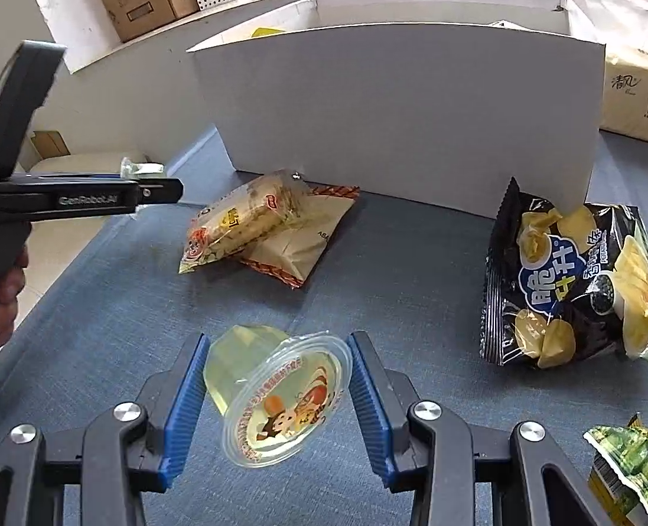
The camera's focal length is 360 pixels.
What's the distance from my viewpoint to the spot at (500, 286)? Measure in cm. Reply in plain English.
The camera is separated from the spot at (500, 286) by 16.8 cm.

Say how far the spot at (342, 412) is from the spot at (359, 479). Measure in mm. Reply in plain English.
distance from the spot at (342, 412) to the spot at (359, 479) is roughly 33 mm

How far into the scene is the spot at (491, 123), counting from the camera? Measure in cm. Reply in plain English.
Along the camera's viewing axis, the spot at (491, 123) is 17.1 cm out.

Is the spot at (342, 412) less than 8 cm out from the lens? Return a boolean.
False

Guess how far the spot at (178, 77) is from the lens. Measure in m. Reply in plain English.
The depth of the spot at (178, 77) is 0.564 m.

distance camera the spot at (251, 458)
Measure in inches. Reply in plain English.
Looking through the camera, the spot at (251, 458) is about 3.9 in away.

